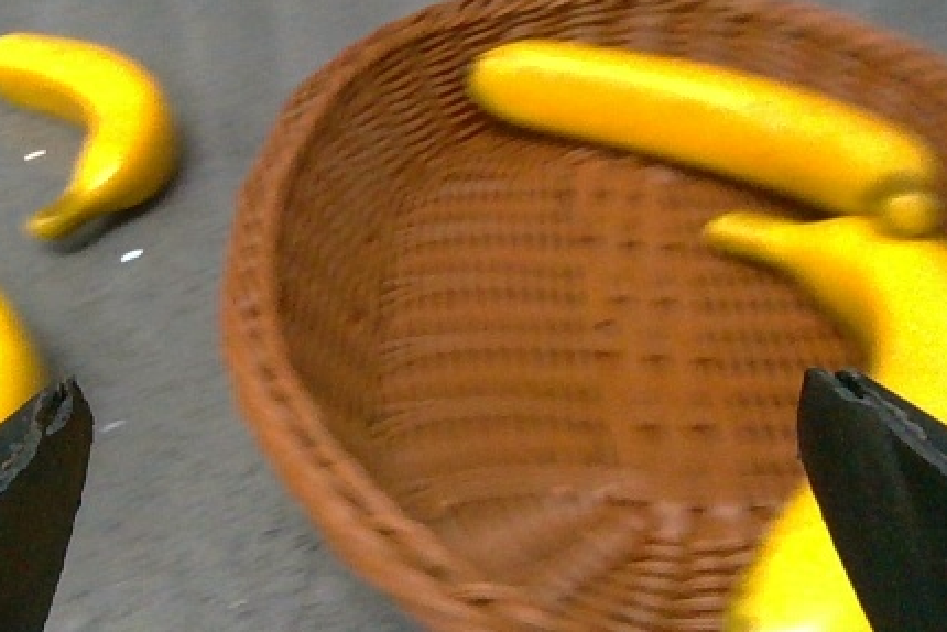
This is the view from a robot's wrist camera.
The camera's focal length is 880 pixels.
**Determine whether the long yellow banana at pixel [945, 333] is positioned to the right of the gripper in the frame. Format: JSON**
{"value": true}

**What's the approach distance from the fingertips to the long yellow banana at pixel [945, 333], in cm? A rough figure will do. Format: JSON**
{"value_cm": 11}

